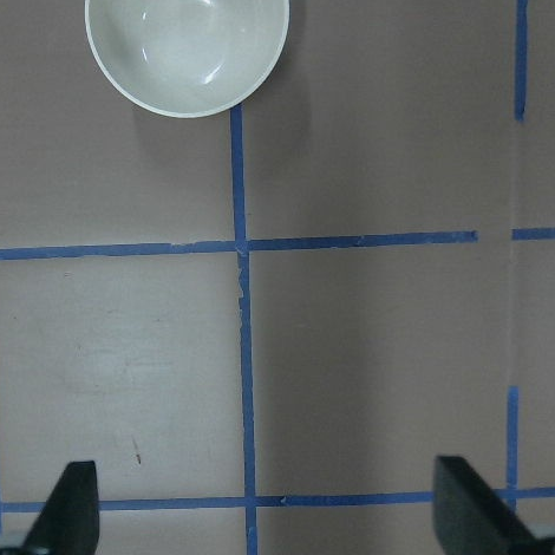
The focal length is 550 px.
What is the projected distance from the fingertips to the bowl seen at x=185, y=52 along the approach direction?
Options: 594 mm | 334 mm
334 mm

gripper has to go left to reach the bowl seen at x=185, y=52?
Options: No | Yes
Yes

